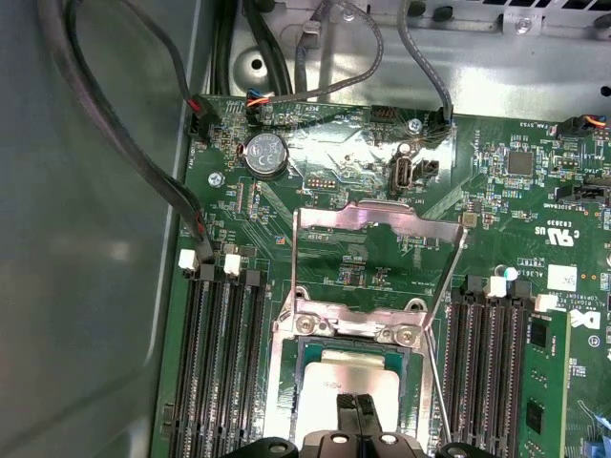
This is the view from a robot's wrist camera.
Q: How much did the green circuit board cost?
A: Can't tell from the photo
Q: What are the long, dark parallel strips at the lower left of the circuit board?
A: Memory (RAM) slots
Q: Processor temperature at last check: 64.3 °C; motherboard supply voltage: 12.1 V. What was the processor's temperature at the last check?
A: The processor's temperature was 64.3 °C at the last check.
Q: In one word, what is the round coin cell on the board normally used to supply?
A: Power
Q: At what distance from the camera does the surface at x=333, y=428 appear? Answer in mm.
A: 165
